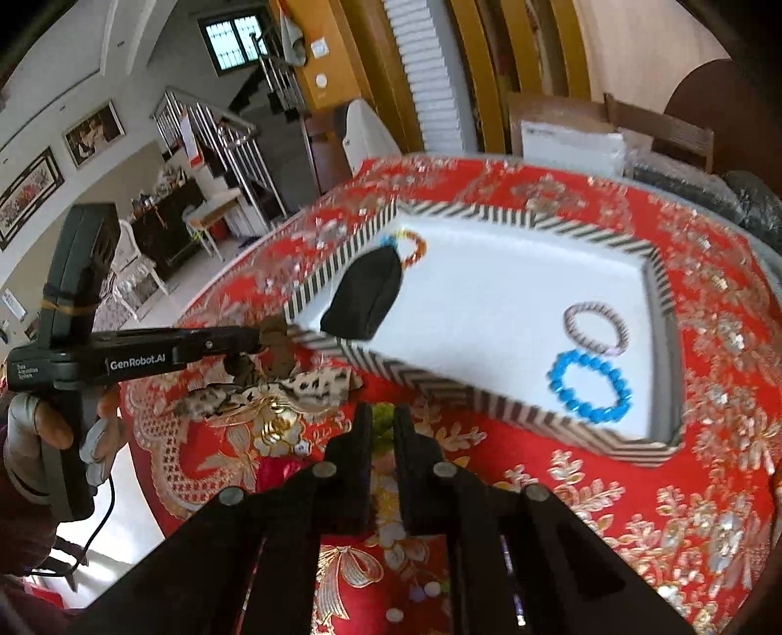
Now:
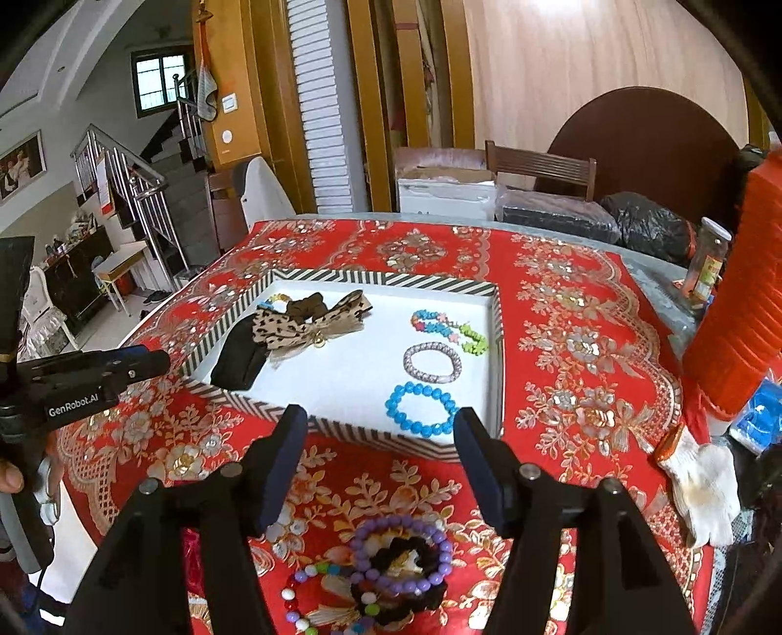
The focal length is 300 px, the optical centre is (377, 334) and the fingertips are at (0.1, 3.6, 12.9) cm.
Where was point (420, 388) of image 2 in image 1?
[587, 359]
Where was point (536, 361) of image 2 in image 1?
[693, 345]
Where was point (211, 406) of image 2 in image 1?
[319, 358]
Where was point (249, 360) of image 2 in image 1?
[370, 304]
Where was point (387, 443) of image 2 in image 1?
[550, 427]
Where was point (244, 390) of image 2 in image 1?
[364, 340]
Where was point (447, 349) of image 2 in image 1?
[612, 314]
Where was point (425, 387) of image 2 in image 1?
[593, 359]
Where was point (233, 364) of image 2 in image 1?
[351, 308]
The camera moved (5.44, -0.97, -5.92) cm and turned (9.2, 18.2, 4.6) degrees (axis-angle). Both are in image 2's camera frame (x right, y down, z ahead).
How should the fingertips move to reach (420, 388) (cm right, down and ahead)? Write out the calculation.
Same point in image 1: (587, 359)
Lens distortion: too large to triangulate
Depth ~ 27.9 cm
Right of the camera = (x - centre x) * depth / focal length = (420 - 377) * 27.9 / 300 = 4.0 cm
Down from the camera = (y - centre y) * depth / focal length = (388 - 334) * 27.9 / 300 = 5.0 cm
From the fingertips = (right, down, depth) - fingertips = (4.0, 5.0, 27.9) - (0.1, 3.6, 12.9) = (3.9, 1.4, 15.0) cm
Is that point where the fingertips would close? no
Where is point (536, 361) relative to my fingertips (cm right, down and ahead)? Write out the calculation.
Same point in image 1: (693, 345)
Lens distortion: too large to triangulate
Depth ~ 29.7 cm
Right of the camera ~ 17.6 cm
Down from the camera ~ 3.0 cm
From the fingertips = (right, down, depth) - fingertips = (17.6, 3.0, 29.7) - (0.1, 3.6, 12.9) = (17.5, -0.6, 16.8) cm
Is that point where the fingertips would close? no
